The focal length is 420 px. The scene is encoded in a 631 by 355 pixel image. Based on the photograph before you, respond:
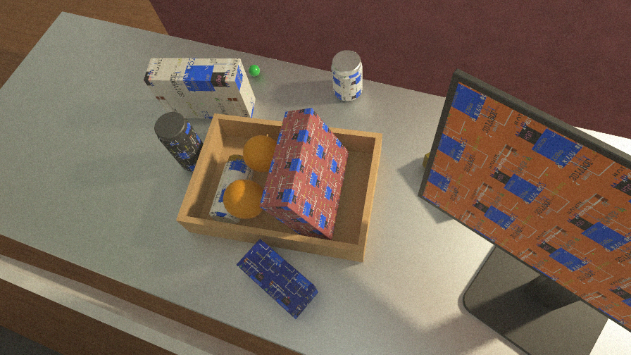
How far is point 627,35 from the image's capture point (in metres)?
1.064

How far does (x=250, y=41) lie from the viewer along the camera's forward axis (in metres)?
1.626

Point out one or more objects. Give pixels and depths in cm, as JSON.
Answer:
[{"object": "jar", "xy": [179, 139], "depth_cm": 87.0}, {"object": "monitor", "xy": [534, 218], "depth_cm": 56.0}, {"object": "box", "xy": [278, 278], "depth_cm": 79.4}]

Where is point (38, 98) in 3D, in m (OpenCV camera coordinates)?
(-0.741, -0.212, 1.136)

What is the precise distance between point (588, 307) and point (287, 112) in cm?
66.2

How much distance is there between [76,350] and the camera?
1622 millimetres

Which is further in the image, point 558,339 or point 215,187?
point 215,187

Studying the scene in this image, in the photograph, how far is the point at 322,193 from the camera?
832 mm

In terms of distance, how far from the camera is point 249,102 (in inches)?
39.86

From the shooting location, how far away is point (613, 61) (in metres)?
1.143

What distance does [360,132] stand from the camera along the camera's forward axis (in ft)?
2.958

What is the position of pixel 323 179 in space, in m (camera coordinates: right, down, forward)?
(0.016, 0.005, 0.837)

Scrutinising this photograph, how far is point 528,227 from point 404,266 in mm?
302

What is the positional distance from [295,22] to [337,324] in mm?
1034

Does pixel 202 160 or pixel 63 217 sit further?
pixel 63 217

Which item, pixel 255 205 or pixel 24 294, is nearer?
pixel 255 205

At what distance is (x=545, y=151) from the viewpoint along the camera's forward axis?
45.0cm

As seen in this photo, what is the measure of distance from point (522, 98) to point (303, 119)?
91.9cm
